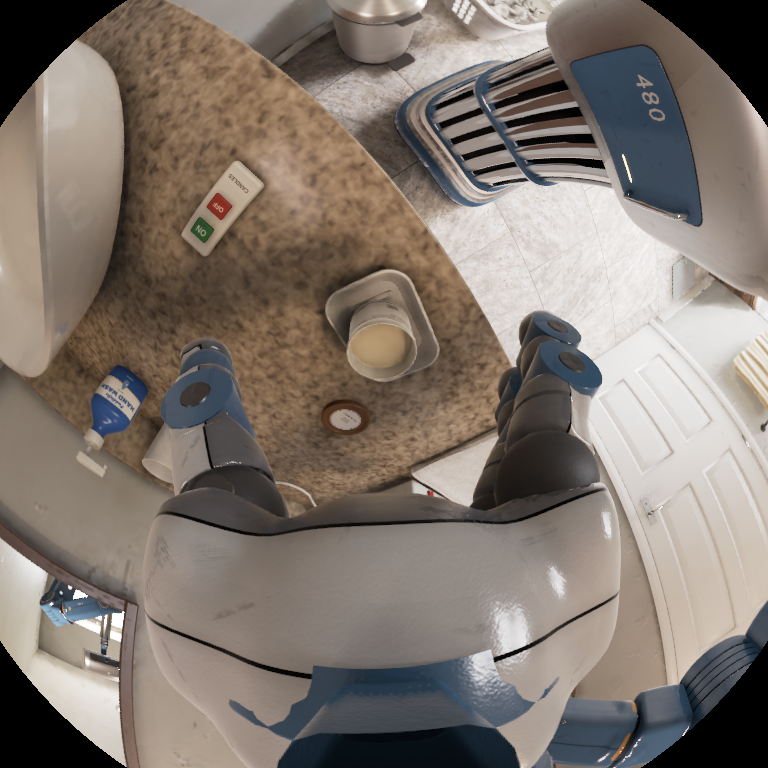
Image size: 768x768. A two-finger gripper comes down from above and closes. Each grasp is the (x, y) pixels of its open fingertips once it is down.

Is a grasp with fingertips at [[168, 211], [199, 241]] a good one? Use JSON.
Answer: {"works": false, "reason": "finger_hits_object"}

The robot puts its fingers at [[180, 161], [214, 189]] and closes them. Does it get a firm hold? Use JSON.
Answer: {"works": false, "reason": "finger_hits_object"}

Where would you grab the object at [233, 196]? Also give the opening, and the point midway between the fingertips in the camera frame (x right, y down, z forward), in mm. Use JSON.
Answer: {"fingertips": [[201, 191], [242, 229]], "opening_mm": 61, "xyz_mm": [-152, -163, 193]}

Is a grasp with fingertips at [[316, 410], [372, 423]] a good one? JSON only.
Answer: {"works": true}

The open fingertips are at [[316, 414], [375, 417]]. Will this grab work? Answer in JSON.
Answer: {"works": true}

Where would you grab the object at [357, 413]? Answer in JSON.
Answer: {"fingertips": [[314, 413], [377, 418]]}

